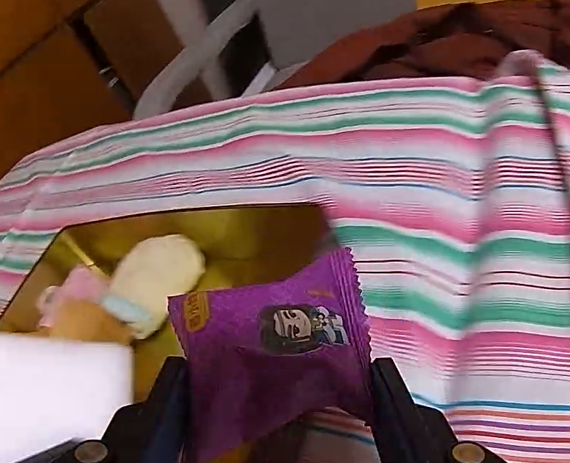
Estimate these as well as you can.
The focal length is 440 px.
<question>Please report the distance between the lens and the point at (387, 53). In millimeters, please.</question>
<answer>approximately 582 millimetres</answer>
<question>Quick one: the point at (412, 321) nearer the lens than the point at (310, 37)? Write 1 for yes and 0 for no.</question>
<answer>1</answer>
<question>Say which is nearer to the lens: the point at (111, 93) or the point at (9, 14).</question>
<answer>the point at (9, 14)</answer>
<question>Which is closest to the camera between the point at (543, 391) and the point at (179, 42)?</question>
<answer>the point at (543, 391)</answer>
